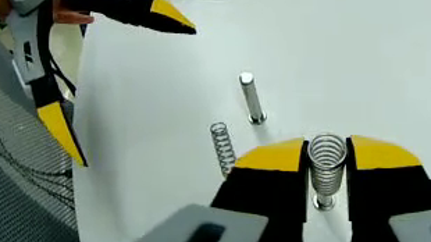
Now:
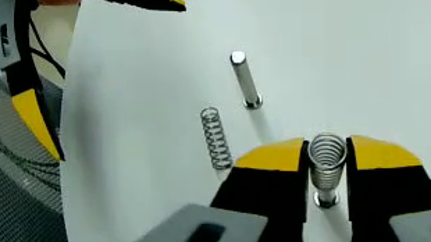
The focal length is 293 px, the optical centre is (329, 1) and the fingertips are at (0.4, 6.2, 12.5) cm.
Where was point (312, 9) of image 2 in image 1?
[310, 34]
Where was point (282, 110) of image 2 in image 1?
[285, 125]
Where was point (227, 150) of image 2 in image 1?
[235, 159]
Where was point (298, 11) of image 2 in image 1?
[297, 36]
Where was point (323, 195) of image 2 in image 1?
[322, 199]
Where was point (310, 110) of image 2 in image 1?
[310, 124]
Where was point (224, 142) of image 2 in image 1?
[232, 153]
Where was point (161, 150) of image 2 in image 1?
[173, 161]
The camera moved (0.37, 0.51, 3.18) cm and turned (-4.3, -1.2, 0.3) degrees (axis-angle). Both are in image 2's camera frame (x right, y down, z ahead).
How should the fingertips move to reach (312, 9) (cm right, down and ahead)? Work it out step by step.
In image 1: (310, 34)
Lens distortion: small
Without the rotation = (310, 34) rotated by (4.3, 1.2, -0.3) degrees = (316, 12)
Parallax in x = 316 - 312 = 4 px, too small to triangulate
Estimated depth ≈ 33.4 cm
Right of the camera = (x - centre x) * depth / focal length = (312 - 329) * 33.4 / 293 = -1.9 cm
Down from the camera = (y - centre y) * depth / focal length = (9 - 1) * 33.4 / 293 = 0.9 cm
From the fingertips = (right, down, depth) - fingertips = (-1.9, 0.9, 33.4) - (0.4, 6.2, 12.5) = (-2.3, -5.3, 20.9) cm
Between the fingers? no
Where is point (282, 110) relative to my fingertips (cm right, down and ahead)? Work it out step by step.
In image 1: (285, 125)
Lens distortion: too large to triangulate
Estimated depth ≈ 22.7 cm
Right of the camera ≈ -3.8 cm
Down from the camera ≈ 9.0 cm
From the fingertips = (right, down, depth) - fingertips = (-3.8, 9.0, 22.7) - (0.4, 6.2, 12.5) = (-4.2, 2.8, 10.2) cm
Between the fingers? no
